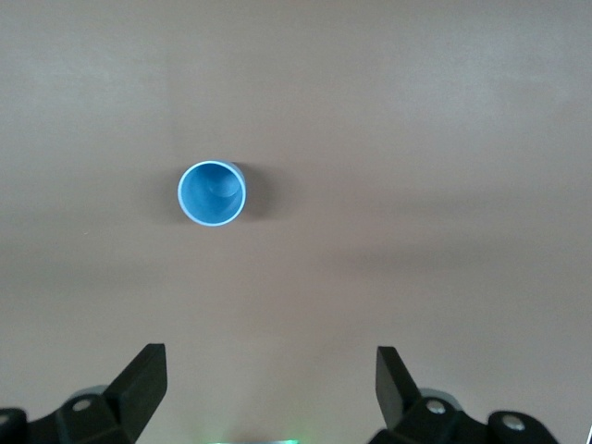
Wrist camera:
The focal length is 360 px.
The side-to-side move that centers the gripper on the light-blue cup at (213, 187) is eleven centimetres left.
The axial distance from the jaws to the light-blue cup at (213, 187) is thirty-seven centimetres.
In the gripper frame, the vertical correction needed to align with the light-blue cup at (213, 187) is seven centimetres up.
